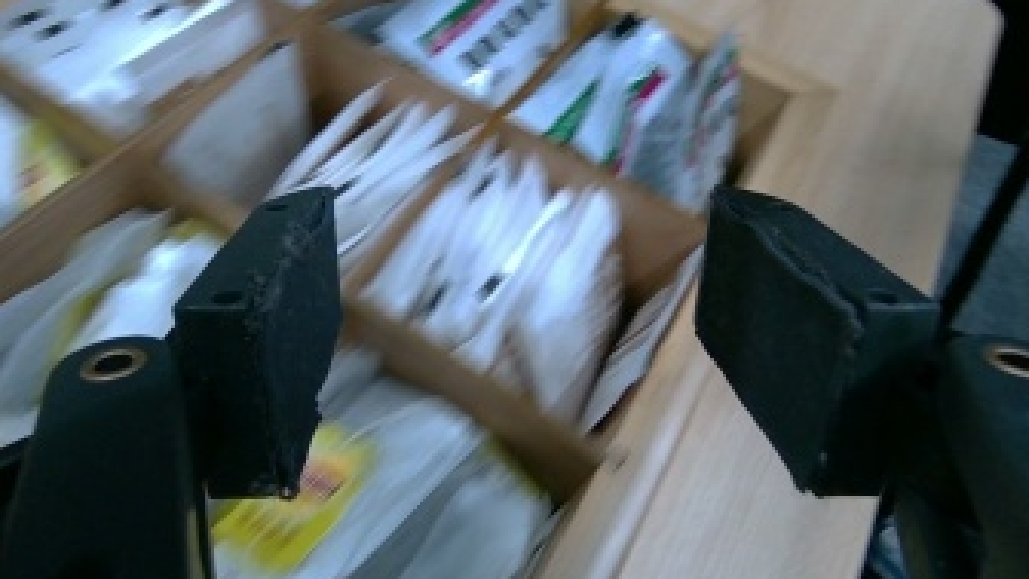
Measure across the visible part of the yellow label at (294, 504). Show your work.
Physical size ~ 3.1 cm
Edges: (246, 553), (360, 438)
Size in the image = sqrt((360 - 246)**2 + (553 - 438)**2) = 162 px
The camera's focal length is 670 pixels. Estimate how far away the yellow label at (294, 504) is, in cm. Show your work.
Depth = focal length * physical size / size in the image = 670 * 3.1 / 162 = 12.8 cm
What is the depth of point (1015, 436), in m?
0.053
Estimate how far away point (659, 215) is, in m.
0.176
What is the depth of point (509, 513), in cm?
14.1
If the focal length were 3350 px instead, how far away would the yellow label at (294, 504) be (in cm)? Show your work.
Depth = focal length * physical size / size in the image = 3350 * 3.1 / 162 = 64.1 cm
